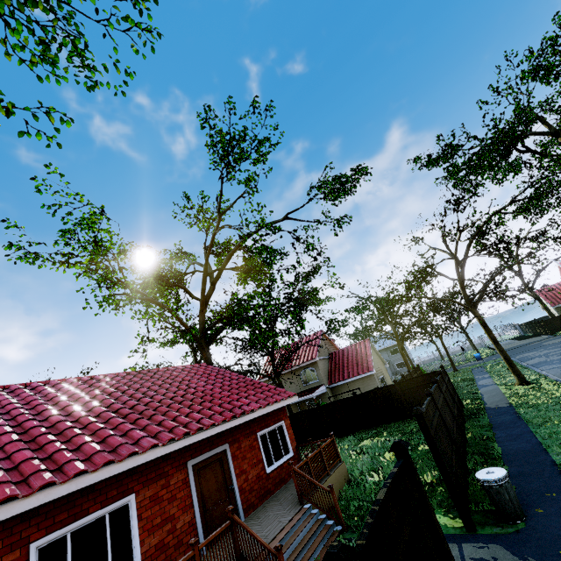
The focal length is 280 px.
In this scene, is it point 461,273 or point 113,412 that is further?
point 461,273

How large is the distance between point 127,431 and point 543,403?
56.8ft

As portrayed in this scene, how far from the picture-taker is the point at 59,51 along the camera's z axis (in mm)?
9930

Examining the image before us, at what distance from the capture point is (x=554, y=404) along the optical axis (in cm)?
1246

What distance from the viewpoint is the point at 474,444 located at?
36.0ft

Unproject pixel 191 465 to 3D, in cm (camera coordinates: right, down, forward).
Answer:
(-263, 546, 830)

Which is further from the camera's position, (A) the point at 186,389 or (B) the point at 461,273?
(B) the point at 461,273

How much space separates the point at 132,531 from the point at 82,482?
1.99 metres

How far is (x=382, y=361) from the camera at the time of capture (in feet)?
110

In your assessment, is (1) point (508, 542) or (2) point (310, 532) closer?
(1) point (508, 542)

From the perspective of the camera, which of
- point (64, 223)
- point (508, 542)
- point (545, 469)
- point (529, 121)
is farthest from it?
point (529, 121)

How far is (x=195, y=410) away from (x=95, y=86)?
1350 cm

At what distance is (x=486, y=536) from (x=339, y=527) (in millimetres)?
3658

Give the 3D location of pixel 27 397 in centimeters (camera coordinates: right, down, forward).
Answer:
(-780, 361, 865)

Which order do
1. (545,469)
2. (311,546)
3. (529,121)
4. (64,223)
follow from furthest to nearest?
(529,121) → (64,223) → (545,469) → (311,546)

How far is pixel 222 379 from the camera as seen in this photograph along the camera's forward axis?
551 inches

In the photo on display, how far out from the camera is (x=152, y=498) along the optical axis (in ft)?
23.4

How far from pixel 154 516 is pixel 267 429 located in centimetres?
528

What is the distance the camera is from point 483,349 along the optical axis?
55.2 metres

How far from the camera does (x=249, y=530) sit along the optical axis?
20.4ft

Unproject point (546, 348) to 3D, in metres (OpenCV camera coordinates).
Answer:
(28.48, 7.27, 30.03)

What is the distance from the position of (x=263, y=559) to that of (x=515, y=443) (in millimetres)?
9542

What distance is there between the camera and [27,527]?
527 centimetres
